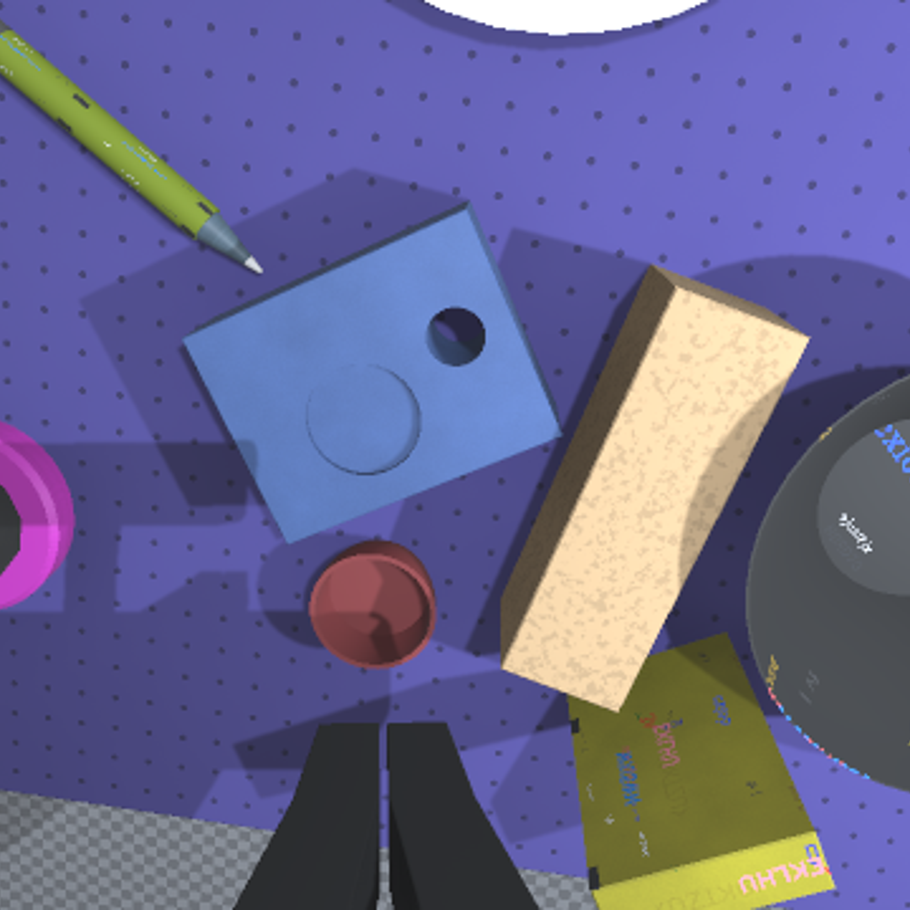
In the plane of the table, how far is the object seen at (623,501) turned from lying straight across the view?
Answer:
around 69 deg
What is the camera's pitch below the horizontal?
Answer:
around 72 deg
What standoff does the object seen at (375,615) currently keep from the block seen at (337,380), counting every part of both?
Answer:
around 2.1 cm
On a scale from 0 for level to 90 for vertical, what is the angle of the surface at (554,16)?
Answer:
around 15 deg
